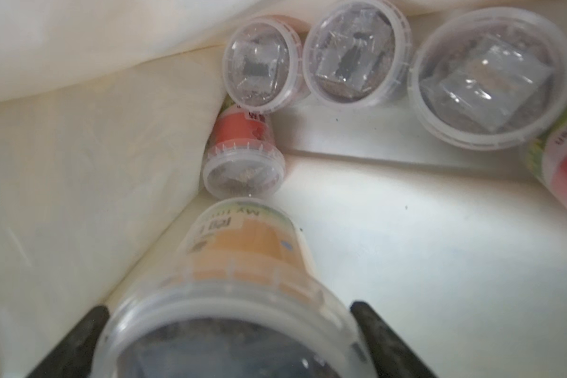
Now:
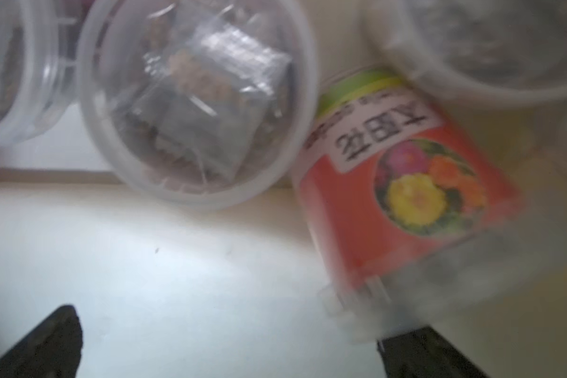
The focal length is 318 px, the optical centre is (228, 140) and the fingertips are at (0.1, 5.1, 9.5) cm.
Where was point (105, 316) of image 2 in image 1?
[361, 244]
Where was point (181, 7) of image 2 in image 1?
[482, 39]
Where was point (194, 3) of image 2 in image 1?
[492, 36]
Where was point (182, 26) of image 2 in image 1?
[480, 48]
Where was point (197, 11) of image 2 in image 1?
[493, 40]
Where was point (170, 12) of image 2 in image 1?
[474, 41]
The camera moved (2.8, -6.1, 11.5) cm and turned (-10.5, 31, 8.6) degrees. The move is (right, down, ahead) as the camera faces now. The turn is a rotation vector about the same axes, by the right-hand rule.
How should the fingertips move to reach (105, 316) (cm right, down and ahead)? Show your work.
In image 1: (361, 244)
Lens distortion: small
With the camera's turn undone = (361, 244) rotated by (10.5, -31, -8.6) degrees = (189, 170)
Parallax in y = 170 - 316 = -146 px
Pixels from centre = 170 - 140 = 30 px
Depth = (focal length * move down - pixels from centre * move ahead) / parallax = (318 * (-6.1) - 30 * 11.5) / (-146) = (-1939.8 - 345) / (-146) = -2284.8 / (-146) = 15.6 cm
Right of the camera ≈ -6.1 cm
Down from the camera ≈ 8.0 cm
Offset = (right, down, depth) - fingertips = (-6.1, 8.0, 15.6) - (0.1, 5.1, 9.5) = (-6.2, 2.9, 6.1) cm
Between the fingers? no
